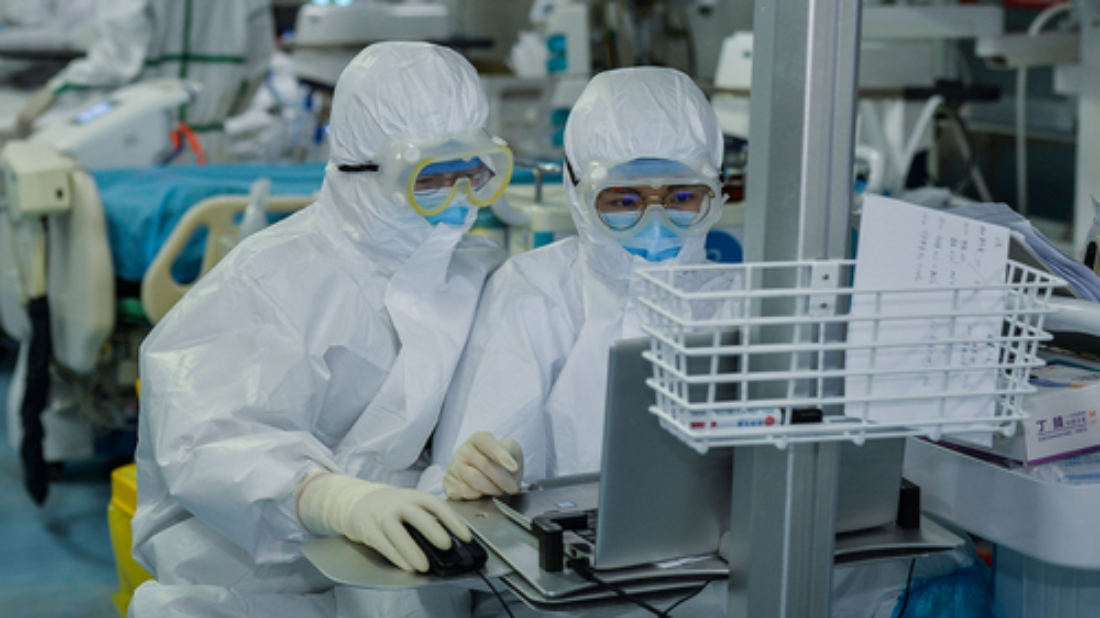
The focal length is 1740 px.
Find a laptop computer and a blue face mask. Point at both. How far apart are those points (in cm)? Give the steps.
Laptop computer: at (667, 487), depth ~ 190.1 cm
Blue face mask: at (652, 240), depth ~ 251.5 cm
Offset across the image ~ 29.4 cm
Depth offset = 251.5 - 190.1 = 61.4 cm
Total distance = sqrt(offset across the image**2 + depth offset**2) = sqrt(29.4**2 + 61.4**2) = 68.1 cm
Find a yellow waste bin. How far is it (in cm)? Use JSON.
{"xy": [124, 535], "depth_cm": 317.8}
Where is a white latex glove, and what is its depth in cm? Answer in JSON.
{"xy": [379, 517], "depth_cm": 201.0}
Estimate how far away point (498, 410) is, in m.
2.529
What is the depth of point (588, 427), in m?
2.583
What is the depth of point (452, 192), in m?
2.574
